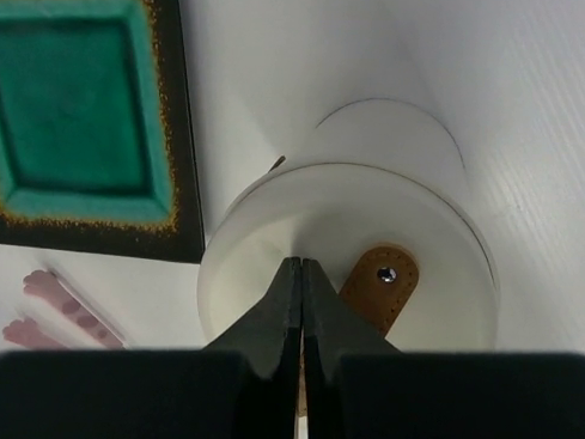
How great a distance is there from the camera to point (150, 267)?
37.8cm

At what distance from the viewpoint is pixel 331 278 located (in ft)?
0.485

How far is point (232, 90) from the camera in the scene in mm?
302

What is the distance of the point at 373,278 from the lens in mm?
140

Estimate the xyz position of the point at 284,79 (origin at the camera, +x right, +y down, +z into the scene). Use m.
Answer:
(-0.005, -0.087, 0.290)

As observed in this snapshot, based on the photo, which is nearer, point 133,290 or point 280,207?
point 280,207

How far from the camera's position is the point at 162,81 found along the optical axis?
0.297 meters

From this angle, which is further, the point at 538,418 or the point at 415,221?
the point at 415,221

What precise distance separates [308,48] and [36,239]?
10.19 inches

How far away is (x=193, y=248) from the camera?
335 millimetres

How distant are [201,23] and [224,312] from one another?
203 mm

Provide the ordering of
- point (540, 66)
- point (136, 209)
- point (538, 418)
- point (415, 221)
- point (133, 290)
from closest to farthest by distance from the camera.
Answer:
point (538, 418), point (415, 221), point (540, 66), point (136, 209), point (133, 290)

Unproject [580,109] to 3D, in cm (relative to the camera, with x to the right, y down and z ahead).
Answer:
(16.1, -6.1, 25.3)

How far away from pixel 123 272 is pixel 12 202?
0.101 meters

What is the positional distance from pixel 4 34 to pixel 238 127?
173 millimetres

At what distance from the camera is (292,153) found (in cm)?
30.8

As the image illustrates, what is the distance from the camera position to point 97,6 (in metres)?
0.290

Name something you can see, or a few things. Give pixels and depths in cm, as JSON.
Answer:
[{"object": "brown handle", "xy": [382, 284], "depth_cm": 14.0}, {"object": "lid", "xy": [434, 256], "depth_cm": 14.1}]
